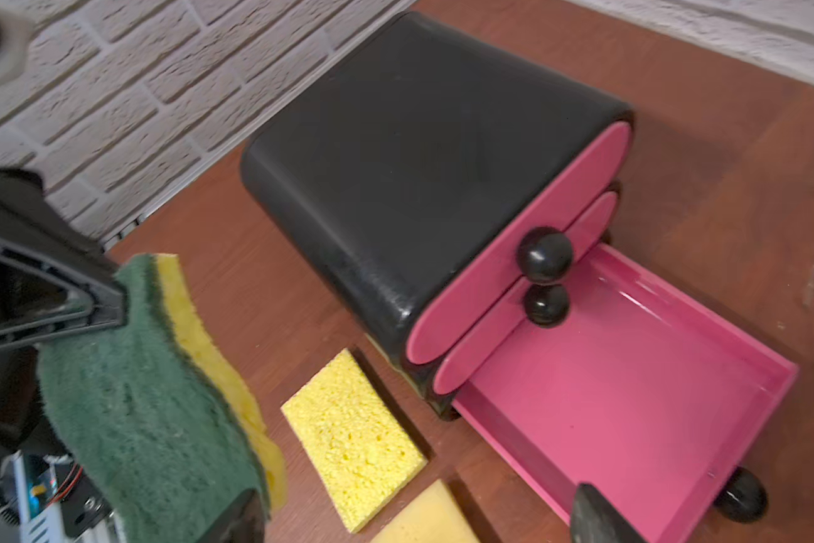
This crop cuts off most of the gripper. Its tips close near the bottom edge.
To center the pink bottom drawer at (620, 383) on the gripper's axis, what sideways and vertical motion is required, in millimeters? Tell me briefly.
You'd move 155 millimeters right and 133 millimeters down.

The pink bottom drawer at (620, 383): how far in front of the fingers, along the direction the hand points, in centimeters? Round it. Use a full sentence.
Along the gripper's pointing direction, the pink bottom drawer at (620, 383) lies ahead of the fingertips by 20 centimeters.

